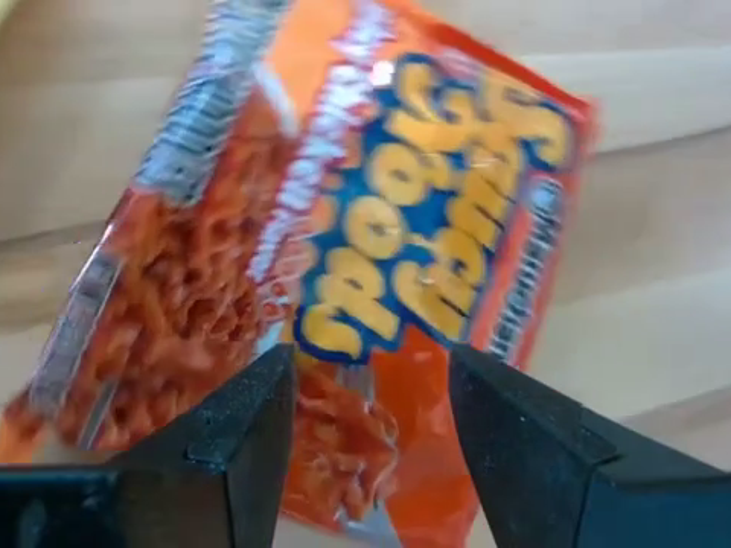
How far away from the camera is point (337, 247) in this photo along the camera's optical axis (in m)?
0.107

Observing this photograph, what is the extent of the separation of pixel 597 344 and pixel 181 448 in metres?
0.157

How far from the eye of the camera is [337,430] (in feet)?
0.353

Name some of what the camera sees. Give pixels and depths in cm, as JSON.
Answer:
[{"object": "red noodle packet", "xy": [340, 242], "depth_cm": 10.8}]

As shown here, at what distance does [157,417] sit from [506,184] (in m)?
0.096

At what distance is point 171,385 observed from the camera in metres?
0.098

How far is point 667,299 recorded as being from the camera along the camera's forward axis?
190 mm

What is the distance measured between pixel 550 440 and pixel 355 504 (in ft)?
0.192

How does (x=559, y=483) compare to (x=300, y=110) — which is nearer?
(x=559, y=483)

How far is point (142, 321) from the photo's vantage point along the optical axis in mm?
95

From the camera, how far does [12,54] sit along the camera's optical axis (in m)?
0.124

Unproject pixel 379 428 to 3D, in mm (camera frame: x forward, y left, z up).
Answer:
(111, -3, -35)

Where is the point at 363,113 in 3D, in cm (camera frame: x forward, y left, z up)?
(11.1, 0.1, 3.6)

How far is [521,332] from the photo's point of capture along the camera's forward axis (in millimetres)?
124

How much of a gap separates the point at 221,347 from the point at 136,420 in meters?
0.022

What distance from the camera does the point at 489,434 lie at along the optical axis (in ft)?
0.282

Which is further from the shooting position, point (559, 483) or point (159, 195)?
point (159, 195)

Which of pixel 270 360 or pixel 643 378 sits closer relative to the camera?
pixel 270 360
